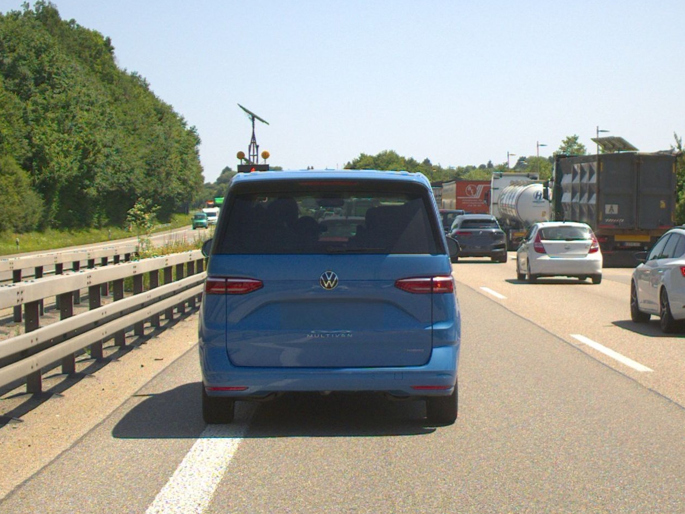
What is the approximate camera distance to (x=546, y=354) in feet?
68.5

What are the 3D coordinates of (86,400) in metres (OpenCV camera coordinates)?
(-2.16, 1.20, 15.87)

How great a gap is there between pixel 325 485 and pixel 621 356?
10.5 m

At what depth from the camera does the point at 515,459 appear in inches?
467

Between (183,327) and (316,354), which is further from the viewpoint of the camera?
(183,327)

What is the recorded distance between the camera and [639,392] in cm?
1634

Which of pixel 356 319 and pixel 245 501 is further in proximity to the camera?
pixel 356 319

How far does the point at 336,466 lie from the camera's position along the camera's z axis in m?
11.6

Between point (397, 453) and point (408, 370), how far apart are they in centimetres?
73

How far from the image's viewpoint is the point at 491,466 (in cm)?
1155

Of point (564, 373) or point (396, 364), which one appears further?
point (564, 373)

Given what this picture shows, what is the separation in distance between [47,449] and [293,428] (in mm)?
1920

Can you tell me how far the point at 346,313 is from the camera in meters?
12.8

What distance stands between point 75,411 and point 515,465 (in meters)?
4.69

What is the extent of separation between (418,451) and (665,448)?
5.36 feet

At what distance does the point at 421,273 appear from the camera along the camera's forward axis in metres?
12.8

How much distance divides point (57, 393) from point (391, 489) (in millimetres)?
6051

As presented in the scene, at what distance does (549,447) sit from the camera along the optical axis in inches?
491

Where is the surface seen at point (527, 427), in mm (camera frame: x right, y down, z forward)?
(1352, 1242, 13711)

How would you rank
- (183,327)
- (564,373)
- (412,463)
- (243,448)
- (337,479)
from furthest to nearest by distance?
(183,327)
(564,373)
(243,448)
(412,463)
(337,479)

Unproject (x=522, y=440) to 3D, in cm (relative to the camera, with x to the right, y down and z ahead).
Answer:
(125, 127, 1303)

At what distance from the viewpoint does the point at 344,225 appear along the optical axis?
513 inches

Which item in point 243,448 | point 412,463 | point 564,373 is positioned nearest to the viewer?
point 412,463
